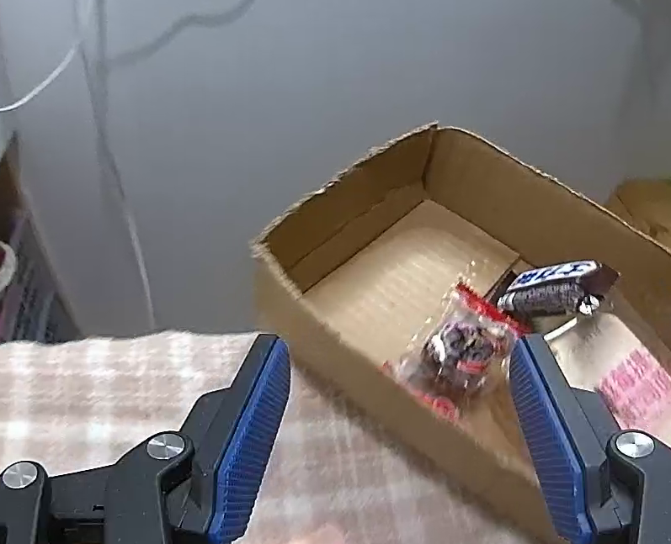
**In this picture, how far from the camera is the spot at (3, 458)?**
Roughly 21.1 centimeters

**Find the distance between the spot at (639, 409) and the camera.**
Roughly 21.6 centimeters

**Find the distance between the spot at (367, 449) and the camera.**
Roughly 24.5 centimeters

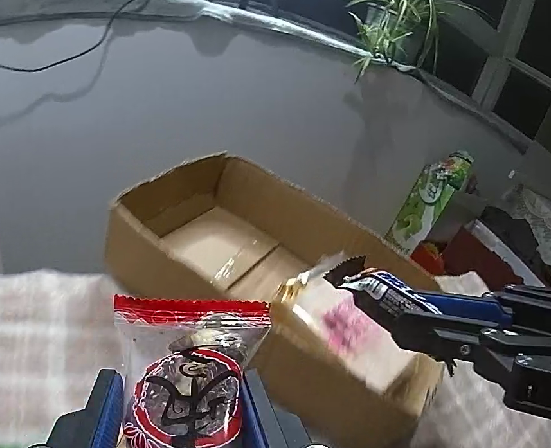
**In this picture, how far from the camera is the spot at (186, 288)?**
Roughly 24.6 centimeters

**Find the distance between the spot at (166, 72) and the camera.**
Roughly 59.3 centimeters

**Find the distance between the spot at (256, 85) and the camera.**
Roughly 67.2 centimeters

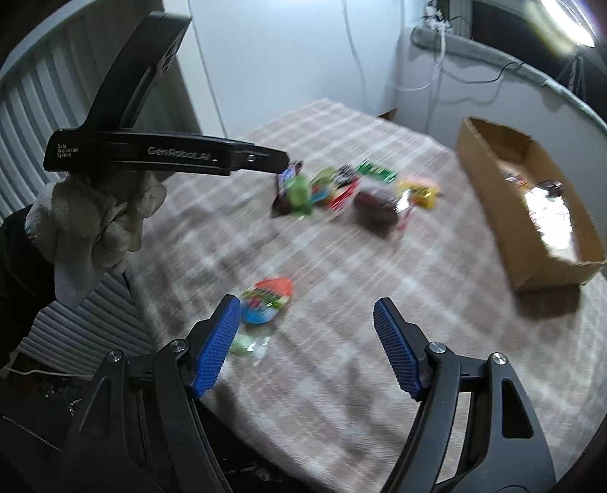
**In this picture, how far from the camera is the spot at (346, 206)?**
Roughly 23.9 centimeters

**Find the distance between the spot at (220, 245) and the camera.**
Roughly 22.2 centimeters

**Find the distance between the spot at (454, 206) and the camera.**
Roughly 22.6 centimeters

